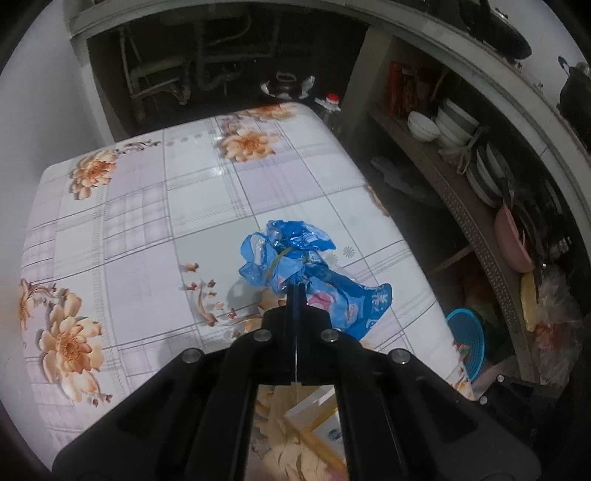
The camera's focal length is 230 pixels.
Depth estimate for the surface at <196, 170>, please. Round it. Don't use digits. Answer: twenty-nine centimetres
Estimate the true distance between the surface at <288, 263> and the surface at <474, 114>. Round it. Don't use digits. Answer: one hundred two centimetres
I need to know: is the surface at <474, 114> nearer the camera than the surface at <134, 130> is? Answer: yes
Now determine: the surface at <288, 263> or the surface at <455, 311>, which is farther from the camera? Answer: the surface at <455, 311>
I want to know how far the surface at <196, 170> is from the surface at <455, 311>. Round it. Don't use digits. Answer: seventy-five centimetres
